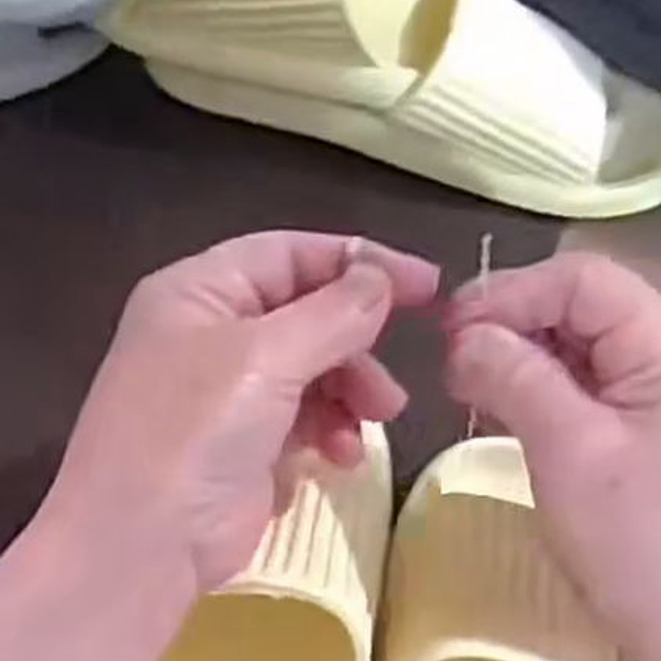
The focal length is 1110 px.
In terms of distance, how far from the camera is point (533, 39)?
51.9cm

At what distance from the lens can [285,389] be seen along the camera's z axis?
0.299m

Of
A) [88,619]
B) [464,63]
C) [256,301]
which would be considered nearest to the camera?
[88,619]

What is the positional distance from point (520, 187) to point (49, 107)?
0.228m

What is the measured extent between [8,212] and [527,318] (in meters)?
0.307

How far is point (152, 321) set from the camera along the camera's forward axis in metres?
0.304

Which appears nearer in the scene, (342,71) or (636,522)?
(636,522)

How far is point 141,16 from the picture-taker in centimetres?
50.6

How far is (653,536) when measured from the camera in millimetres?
293

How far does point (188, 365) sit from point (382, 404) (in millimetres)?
70

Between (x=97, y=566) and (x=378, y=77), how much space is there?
302 mm

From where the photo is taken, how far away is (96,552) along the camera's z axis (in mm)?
273

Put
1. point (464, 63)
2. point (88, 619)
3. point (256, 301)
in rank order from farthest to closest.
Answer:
point (464, 63) → point (256, 301) → point (88, 619)

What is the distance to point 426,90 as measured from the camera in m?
0.506

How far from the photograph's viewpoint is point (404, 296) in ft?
1.168

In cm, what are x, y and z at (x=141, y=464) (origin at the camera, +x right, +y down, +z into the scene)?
(-4.8, 3.4, 27.8)

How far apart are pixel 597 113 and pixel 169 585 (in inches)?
12.84

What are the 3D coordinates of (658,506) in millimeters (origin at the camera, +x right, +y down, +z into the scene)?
(84, 46, 293)

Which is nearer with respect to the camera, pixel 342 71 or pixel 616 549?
pixel 616 549

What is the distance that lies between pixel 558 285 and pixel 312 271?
0.071 metres

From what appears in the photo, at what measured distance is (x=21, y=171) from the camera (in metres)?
0.544

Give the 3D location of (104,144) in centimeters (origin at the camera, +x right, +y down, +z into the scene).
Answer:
(-11.3, -9.2, 55.4)

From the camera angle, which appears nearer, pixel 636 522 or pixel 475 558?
pixel 636 522
